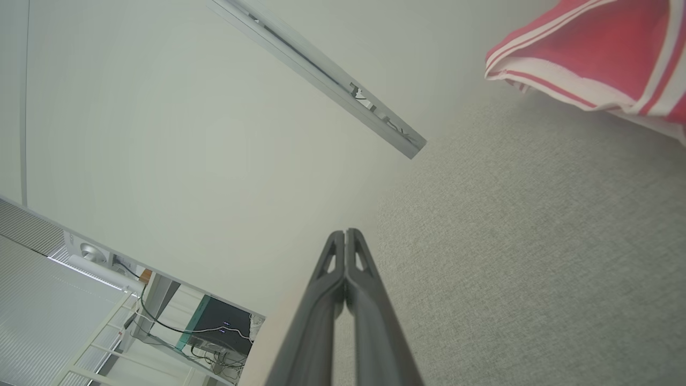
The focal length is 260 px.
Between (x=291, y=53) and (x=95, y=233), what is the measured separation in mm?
1046

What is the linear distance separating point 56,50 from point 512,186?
3.600 feet

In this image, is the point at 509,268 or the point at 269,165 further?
the point at 269,165

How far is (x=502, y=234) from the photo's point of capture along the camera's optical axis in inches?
8.37

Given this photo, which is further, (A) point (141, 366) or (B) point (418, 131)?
(A) point (141, 366)

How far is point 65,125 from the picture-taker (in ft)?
2.580

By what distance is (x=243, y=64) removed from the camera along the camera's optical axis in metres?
0.673

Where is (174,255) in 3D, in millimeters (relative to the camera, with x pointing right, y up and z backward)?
(-680, -172, -1069)

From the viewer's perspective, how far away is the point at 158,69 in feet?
2.258

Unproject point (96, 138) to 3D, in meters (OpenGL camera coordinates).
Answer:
(-0.767, 0.238, -0.805)

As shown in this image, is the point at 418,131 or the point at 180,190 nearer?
the point at 418,131

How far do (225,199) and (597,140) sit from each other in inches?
36.53

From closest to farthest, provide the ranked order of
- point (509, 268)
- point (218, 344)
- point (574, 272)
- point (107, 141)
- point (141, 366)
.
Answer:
1. point (574, 272)
2. point (509, 268)
3. point (107, 141)
4. point (218, 344)
5. point (141, 366)

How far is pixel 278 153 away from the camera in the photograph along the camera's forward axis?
2.621 feet

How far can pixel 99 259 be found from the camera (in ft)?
5.046

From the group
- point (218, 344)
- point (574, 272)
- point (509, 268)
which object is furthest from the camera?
point (218, 344)

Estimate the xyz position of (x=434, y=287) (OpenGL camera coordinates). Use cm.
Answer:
(8.7, -6.8, -24.5)

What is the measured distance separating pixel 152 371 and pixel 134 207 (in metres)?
1.923

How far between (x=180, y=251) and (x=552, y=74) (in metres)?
1.206

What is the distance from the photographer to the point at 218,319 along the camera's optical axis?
177.7cm

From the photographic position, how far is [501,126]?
0.286m

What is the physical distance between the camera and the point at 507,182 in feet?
0.776

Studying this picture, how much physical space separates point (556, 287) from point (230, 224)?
0.966 meters
